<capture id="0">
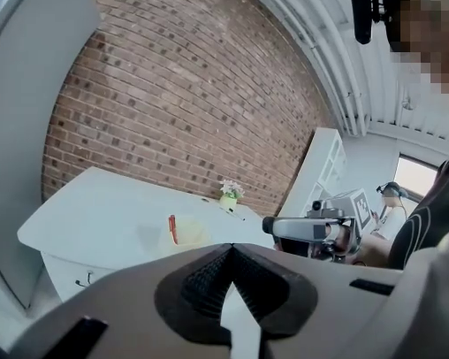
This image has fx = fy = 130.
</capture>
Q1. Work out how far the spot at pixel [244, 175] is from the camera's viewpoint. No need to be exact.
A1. 115 cm

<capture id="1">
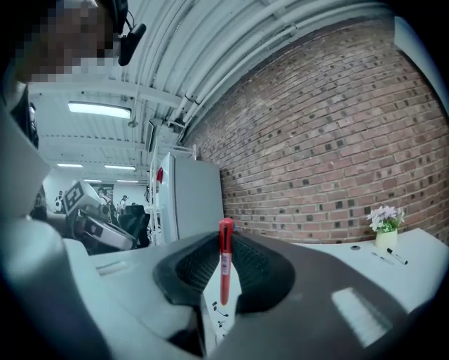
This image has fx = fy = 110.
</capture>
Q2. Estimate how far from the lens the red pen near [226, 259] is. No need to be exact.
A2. 10 cm

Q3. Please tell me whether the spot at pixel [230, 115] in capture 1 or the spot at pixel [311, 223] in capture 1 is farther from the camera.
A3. the spot at pixel [230, 115] in capture 1

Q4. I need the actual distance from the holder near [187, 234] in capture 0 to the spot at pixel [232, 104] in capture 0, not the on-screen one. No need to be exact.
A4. 89 cm

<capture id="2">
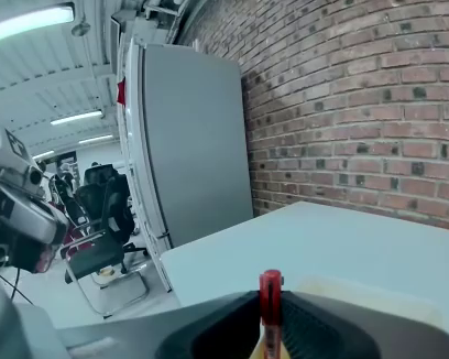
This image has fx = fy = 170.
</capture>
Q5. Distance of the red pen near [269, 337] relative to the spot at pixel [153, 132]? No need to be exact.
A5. 76 cm

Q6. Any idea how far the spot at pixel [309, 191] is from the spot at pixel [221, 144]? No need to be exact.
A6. 49 cm

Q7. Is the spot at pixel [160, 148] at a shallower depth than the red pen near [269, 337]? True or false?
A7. false

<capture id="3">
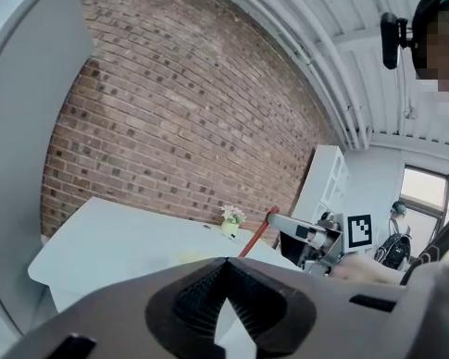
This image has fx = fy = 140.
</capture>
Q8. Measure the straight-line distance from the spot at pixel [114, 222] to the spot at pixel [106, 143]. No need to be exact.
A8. 44 cm

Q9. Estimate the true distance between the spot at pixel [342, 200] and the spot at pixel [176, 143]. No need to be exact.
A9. 236 cm

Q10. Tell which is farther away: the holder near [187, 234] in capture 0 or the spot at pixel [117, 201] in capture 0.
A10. the spot at pixel [117, 201] in capture 0

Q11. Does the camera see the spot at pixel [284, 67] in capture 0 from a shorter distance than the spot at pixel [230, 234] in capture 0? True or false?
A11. false

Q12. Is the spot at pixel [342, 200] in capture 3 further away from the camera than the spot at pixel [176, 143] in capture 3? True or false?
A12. true

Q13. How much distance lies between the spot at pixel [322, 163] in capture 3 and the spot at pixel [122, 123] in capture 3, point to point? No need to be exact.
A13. 183 cm

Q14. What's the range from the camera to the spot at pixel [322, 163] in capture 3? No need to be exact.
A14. 139 cm

